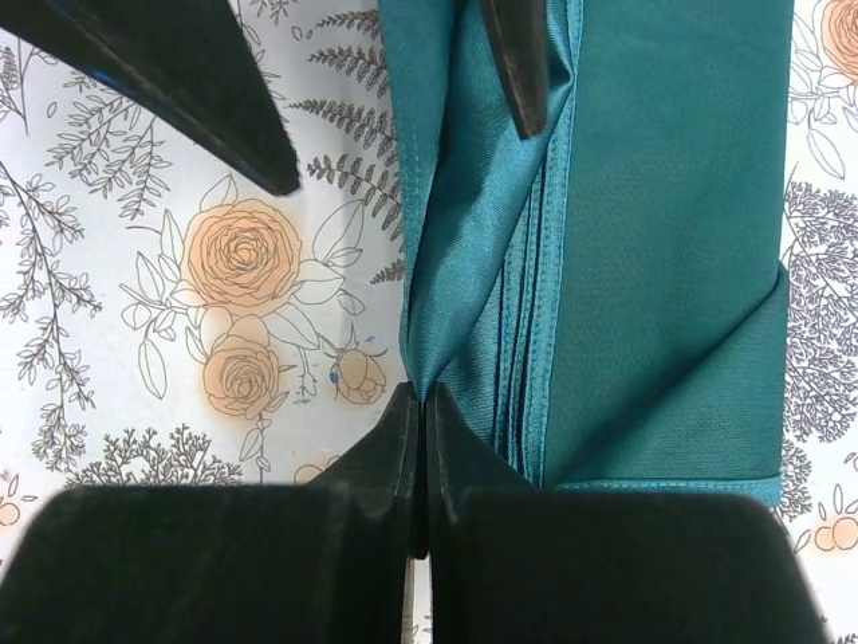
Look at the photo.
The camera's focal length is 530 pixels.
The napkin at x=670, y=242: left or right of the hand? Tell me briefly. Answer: I'd say right.
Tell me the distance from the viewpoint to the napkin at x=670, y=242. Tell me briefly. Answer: Estimated at 17.7 cm.
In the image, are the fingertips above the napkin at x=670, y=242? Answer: No.
